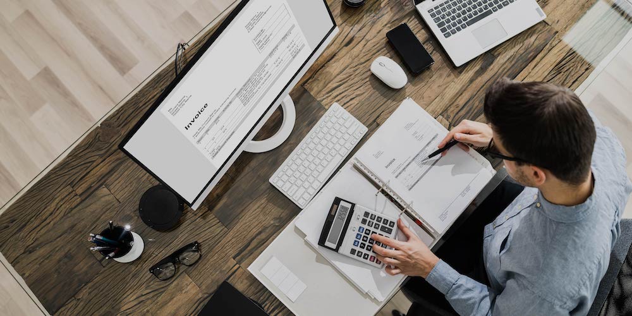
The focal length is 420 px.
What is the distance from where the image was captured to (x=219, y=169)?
112cm

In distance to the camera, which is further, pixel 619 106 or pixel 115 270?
pixel 619 106

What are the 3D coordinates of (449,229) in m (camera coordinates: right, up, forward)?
(0.42, -0.22, 1.30)

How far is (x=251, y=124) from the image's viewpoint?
45.3 inches

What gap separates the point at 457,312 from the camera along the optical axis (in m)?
1.17

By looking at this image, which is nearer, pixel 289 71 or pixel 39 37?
pixel 289 71

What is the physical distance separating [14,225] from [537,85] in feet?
4.66

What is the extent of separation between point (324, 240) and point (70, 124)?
169cm

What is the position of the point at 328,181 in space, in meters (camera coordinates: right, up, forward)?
(0.04, -0.07, 1.25)

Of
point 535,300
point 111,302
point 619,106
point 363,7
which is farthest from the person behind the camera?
point 619,106

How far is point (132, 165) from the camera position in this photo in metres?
1.24

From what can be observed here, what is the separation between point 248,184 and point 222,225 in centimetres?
14

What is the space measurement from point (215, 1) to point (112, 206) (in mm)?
1447

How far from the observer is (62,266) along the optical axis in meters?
1.18

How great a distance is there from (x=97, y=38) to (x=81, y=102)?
36 cm

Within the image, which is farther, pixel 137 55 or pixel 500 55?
pixel 137 55

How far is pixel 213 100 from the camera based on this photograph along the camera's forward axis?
3.25 feet

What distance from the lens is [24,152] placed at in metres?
2.12

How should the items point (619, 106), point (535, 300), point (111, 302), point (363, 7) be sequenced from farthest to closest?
point (619, 106) → point (363, 7) → point (111, 302) → point (535, 300)

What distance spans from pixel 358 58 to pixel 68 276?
3.54 feet

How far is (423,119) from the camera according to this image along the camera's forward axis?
1230 mm

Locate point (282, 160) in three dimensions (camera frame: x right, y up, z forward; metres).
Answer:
(-0.10, -0.01, 1.27)

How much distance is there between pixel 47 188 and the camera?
1225 mm
